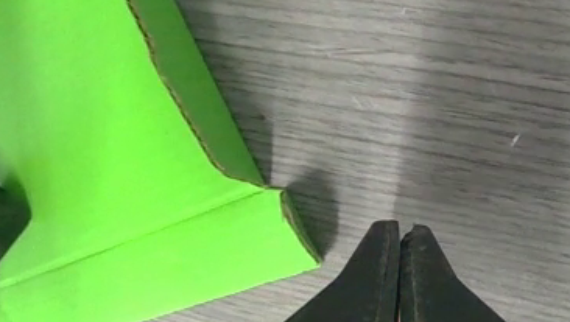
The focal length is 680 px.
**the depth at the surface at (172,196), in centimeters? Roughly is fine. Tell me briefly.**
The distance between the lens and the surface at (172,196) is 18cm.

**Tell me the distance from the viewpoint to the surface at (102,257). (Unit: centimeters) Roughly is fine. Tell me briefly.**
Relative to the camera, the surface at (102,257) sits at a depth of 20cm.

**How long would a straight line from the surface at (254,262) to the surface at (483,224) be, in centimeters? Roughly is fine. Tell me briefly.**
Measured in 3D, the distance from the surface at (254,262) to the surface at (483,224) is 6cm.

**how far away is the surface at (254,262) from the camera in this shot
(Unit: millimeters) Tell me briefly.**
From the viewpoint of this photo, the surface at (254,262) is 176mm away.

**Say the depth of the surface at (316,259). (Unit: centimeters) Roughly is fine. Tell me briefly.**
Seen from the camera, the surface at (316,259) lies at a depth of 17cm.

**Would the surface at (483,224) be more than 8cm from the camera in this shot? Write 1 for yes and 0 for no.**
1

